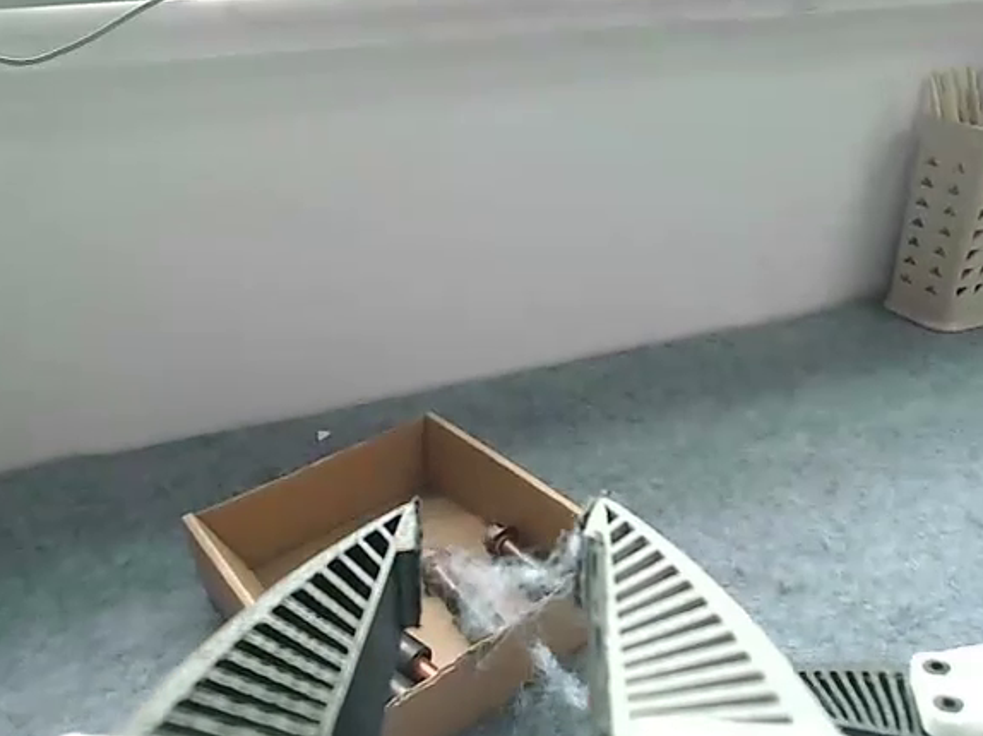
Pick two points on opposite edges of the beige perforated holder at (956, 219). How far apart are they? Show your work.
Physical span ≈ 15.8 cm
Edge pixels: (945, 331), (976, 127)
Span in the image = √((976 − 945)² + (331 − 127)²) = 206 px
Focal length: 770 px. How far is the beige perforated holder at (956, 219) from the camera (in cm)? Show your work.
Depth = focal length × physical span ÷ span in the image = 770 × 15.8 ÷ 206 = 59.1 cm
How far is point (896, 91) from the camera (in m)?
0.584
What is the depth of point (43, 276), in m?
0.462
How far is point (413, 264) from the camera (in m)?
0.531
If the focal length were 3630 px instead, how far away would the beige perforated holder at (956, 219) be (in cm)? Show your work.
Depth = focal length × physical span ÷ span in the image = 3630 × 15.8 ÷ 206 = 278.4 cm
